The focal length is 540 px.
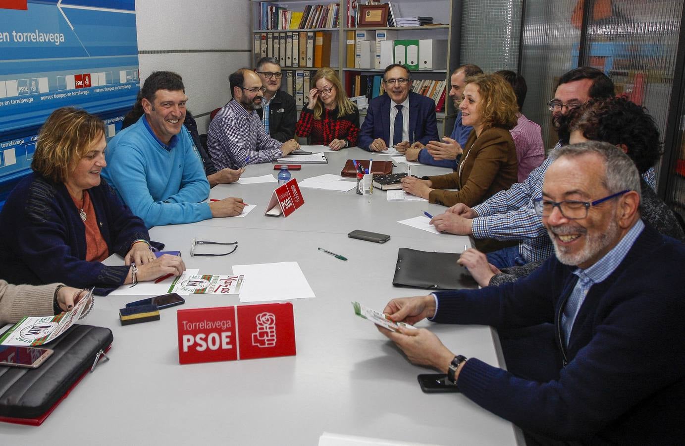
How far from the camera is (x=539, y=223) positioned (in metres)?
2.20

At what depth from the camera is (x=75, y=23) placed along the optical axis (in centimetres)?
331

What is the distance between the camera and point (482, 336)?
1.47 m

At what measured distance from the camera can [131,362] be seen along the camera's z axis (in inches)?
51.6

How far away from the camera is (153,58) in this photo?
170 inches

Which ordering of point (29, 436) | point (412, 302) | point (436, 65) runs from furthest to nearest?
point (436, 65) → point (412, 302) → point (29, 436)

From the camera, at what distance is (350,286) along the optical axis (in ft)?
5.78

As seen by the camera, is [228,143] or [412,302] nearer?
[412,302]

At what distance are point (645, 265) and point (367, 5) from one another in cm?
493

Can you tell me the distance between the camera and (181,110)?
2729 millimetres

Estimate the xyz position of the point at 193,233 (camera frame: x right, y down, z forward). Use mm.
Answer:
(-632, 45, 2305)

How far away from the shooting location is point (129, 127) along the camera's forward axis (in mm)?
2637

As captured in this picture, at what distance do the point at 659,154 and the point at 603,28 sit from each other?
1.81 meters

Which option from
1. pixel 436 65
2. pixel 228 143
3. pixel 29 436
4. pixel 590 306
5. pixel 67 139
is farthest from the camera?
pixel 436 65

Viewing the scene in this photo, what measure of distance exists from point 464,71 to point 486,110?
150 centimetres

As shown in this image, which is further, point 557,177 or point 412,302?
point 412,302

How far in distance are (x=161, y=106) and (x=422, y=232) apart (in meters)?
1.40

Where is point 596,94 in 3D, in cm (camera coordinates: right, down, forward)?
(118, -60, 253)

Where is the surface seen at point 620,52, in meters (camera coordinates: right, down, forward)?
(1.47, -0.90, 2.87)

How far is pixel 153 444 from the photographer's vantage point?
1.03 m

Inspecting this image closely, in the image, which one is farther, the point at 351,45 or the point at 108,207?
the point at 351,45

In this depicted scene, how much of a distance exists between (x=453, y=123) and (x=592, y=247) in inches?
181

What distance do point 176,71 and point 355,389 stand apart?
13.6 ft
